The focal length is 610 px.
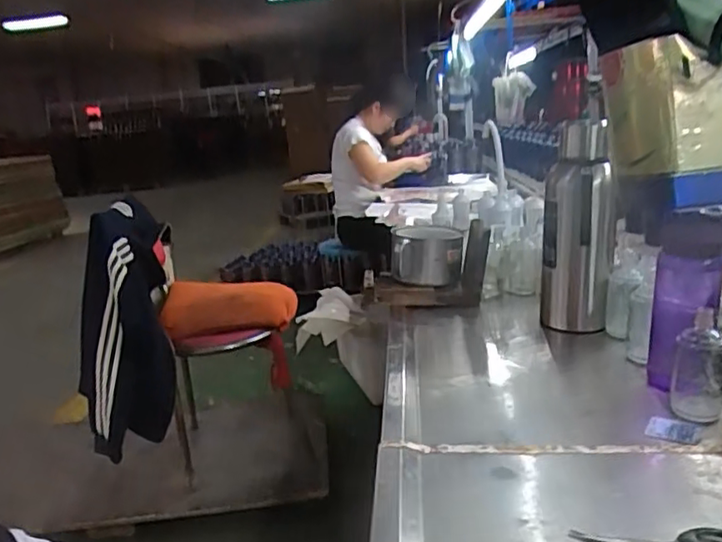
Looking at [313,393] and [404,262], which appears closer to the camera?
[404,262]

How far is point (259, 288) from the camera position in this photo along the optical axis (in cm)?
176.2

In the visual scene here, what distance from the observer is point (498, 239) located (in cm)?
119.7

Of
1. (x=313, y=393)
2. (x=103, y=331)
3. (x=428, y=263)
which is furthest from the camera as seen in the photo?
(x=313, y=393)

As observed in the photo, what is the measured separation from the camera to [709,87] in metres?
0.490

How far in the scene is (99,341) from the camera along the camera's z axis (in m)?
1.466

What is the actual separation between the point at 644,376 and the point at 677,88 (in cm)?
43.7

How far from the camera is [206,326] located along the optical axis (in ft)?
5.400

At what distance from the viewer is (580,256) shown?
950 mm

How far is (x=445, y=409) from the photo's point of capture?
82.1 cm

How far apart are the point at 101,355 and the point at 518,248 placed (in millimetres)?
1002

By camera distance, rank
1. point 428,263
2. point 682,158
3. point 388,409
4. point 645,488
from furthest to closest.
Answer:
1. point 428,263
2. point 388,409
3. point 645,488
4. point 682,158

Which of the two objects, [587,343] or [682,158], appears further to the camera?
[587,343]

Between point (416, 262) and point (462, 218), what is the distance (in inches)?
26.62

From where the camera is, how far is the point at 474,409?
2.682 ft

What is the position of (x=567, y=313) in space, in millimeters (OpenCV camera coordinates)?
(326, 66, 965)

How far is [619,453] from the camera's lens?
64.0 centimetres

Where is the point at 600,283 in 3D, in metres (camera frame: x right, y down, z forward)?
(0.375, 0.019, 0.957)

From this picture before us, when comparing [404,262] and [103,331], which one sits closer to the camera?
[404,262]

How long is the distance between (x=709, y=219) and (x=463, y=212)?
1.048 m

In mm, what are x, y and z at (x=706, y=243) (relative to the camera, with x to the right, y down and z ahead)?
(411, -33, 727)

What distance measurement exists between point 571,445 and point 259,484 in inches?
47.68

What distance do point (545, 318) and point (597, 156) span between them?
27.0cm
